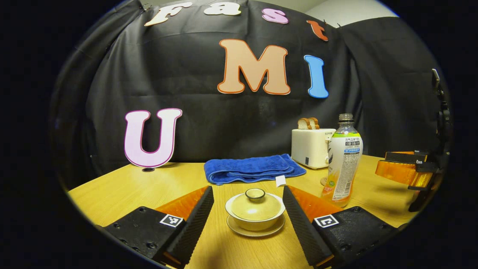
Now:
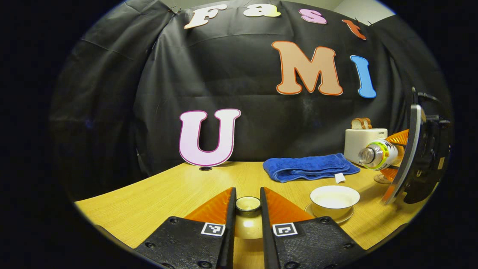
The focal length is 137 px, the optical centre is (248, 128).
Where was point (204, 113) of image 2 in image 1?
[147, 113]
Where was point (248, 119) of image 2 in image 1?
[190, 119]
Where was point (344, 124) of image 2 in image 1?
[290, 124]
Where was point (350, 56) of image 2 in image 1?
[304, 56]
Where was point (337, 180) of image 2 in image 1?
[278, 183]
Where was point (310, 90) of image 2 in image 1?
[254, 89]
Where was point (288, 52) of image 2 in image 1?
[235, 50]
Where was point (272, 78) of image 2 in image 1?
[216, 77]
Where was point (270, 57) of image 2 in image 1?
[216, 55]
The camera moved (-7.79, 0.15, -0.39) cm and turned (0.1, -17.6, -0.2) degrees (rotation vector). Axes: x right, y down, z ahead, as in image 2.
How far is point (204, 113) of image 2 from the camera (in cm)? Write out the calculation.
In image 1: (147, 113)
Lens distortion: too large to triangulate
Estimated depth ≈ 59.9 cm
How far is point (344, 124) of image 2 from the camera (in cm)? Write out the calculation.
In image 1: (290, 124)
Lens distortion: too large to triangulate
Estimated depth ≈ 55.3 cm
